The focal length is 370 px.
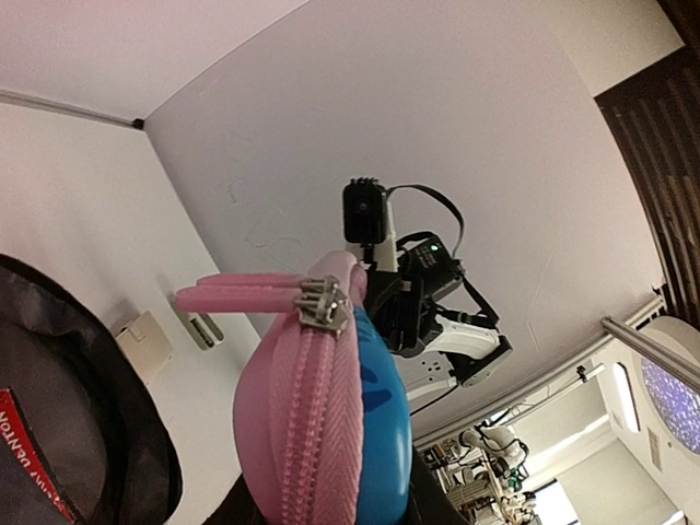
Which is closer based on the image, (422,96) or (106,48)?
(106,48)

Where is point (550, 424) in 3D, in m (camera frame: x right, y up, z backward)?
(2.636, -2.123, -3.840)

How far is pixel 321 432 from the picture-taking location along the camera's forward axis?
62 millimetres

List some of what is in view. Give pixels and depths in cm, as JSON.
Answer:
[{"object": "pencil case", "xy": [328, 438], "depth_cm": 6.2}]

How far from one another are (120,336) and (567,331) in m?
0.906

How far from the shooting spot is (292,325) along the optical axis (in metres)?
0.081

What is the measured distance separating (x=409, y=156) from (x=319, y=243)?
269mm

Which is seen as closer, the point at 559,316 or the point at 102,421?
the point at 102,421

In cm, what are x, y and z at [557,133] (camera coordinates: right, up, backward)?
(48.3, 27.1, -70.5)

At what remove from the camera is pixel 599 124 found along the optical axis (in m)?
0.685

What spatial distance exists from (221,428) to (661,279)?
1061 millimetres

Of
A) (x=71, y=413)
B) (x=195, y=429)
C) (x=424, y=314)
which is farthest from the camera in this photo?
(x=195, y=429)

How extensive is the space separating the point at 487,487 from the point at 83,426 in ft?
10.849

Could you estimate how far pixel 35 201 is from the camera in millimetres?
397

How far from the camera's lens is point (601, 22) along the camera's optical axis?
2.843ft

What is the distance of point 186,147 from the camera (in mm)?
814

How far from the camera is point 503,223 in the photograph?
2.473ft

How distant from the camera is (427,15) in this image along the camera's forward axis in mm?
704
